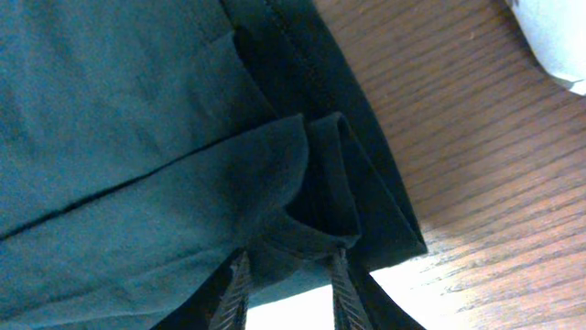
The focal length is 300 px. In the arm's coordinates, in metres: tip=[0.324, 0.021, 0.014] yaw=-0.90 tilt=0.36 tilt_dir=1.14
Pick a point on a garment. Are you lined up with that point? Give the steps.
Garment: at (194, 148)
Where the gripper would land: (293, 263)
Offset right in the picture ≈ -0.040 m
Offset up in the picture ≈ 0.038 m
Picture right, in the arm's axes = (cos(yaw), sin(yaw)) = (cos(-0.90), sin(-0.90)) = (0.622, -0.783)
Picture up, in the arm's axes = (-sin(yaw), cos(yaw)) = (0.783, 0.622)
Move = offset right * picture right + offset up * picture up = -0.040 * (0.622, -0.783) + 0.038 * (0.783, 0.622) = (0.005, 0.055) m
New position = tip + move = (0.324, 0.021) + (0.005, 0.055) = (0.329, 0.076) m
Distance to move = sqrt(0.005^2 + 0.055^2) = 0.055 m
Lined up (within 0.02 m)? 0.055 >= 0.02, so no
